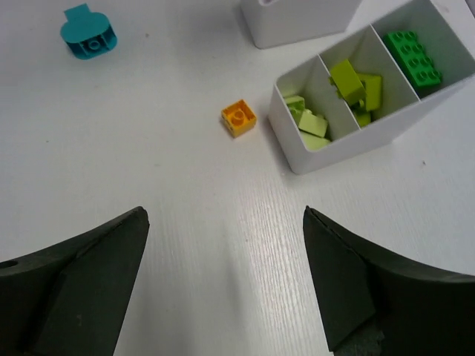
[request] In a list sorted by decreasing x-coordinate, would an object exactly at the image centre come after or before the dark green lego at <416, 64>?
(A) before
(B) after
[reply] B
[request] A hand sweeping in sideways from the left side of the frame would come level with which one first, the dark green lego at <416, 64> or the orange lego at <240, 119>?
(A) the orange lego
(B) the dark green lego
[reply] A
